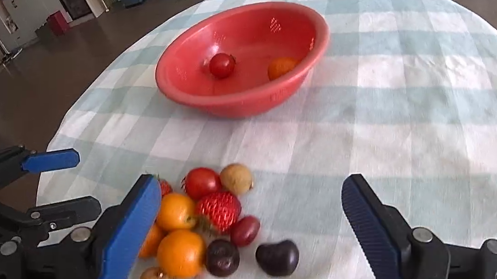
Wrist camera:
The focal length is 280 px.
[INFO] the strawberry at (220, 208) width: 3.0cm
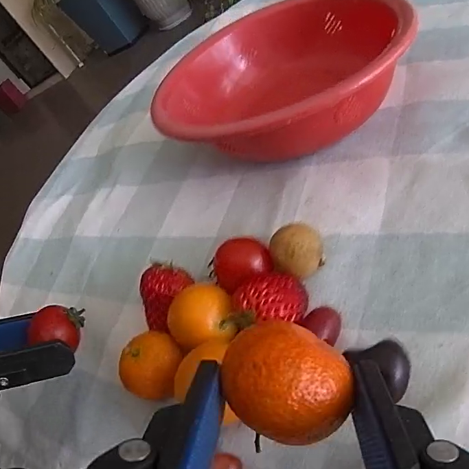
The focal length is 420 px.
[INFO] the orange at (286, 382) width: 3.8cm
